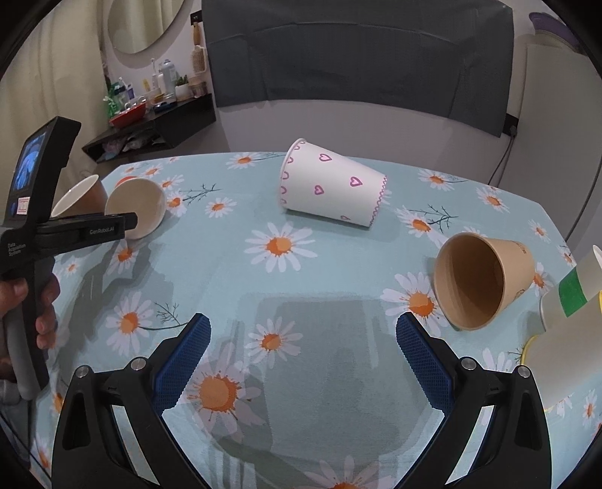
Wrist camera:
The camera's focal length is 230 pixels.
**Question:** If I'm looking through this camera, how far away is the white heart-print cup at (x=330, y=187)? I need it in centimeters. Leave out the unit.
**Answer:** 19.2

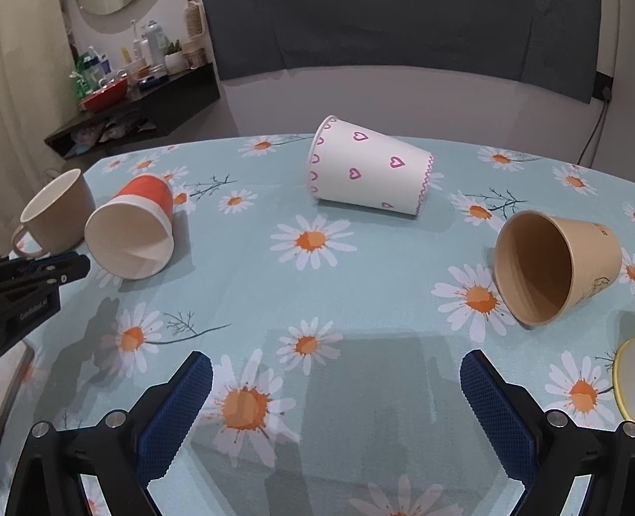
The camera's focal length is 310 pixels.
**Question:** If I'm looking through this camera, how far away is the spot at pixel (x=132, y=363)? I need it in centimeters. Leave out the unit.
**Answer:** 17.7

